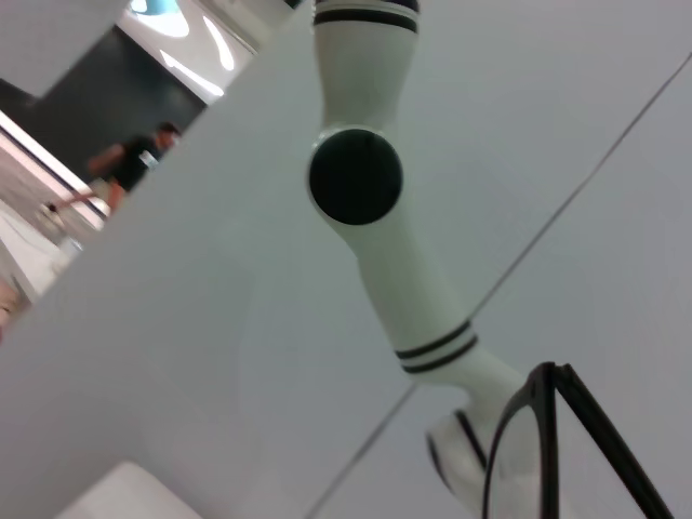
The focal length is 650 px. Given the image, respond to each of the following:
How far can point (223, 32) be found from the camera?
363.7 centimetres

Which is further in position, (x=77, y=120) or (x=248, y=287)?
(x=77, y=120)

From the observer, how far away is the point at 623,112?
74.7 cm

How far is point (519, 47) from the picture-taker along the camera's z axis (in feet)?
2.435

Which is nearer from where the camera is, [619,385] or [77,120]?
[619,385]

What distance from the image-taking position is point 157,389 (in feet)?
2.397

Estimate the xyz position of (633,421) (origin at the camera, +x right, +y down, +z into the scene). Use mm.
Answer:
(324, 185, 766)

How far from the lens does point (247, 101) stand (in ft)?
2.442

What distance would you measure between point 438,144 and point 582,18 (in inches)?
8.34

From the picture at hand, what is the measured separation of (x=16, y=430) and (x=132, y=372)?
5.40 inches

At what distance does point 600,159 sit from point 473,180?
0.144 meters

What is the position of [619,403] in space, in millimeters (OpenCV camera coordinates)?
(308, 165, 765)

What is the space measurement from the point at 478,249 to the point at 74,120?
11.320ft

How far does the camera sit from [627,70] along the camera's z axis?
2.448ft

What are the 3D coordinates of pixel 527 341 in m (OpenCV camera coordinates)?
(0.201, 0.092, 0.758)

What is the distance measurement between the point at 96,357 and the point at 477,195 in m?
0.463

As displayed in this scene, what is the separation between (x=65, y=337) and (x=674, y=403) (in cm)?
69.5

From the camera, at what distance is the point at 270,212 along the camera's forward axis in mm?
743

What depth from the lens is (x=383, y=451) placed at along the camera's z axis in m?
0.746

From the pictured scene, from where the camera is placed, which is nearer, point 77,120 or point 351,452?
point 351,452

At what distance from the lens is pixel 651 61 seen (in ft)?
2.454
